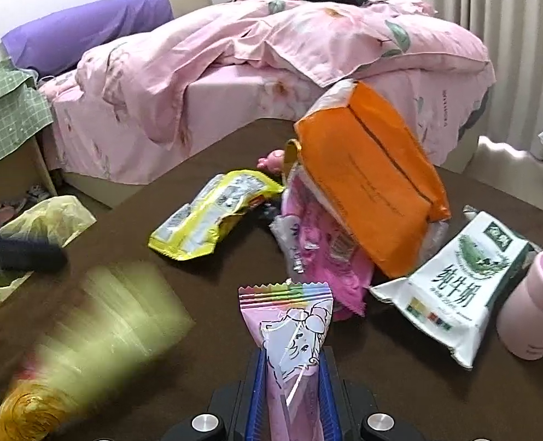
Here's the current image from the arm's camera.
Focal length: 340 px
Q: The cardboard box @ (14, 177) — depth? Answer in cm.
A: 157.5 centimetres
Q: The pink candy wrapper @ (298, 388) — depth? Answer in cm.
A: 9.8 centimetres
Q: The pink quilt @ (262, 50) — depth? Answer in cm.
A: 51.4 centimetres
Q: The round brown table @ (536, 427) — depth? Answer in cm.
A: 13.3 centimetres
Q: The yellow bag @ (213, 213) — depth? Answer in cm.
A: 27.9 centimetres
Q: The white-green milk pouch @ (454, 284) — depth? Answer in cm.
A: 20.0 centimetres
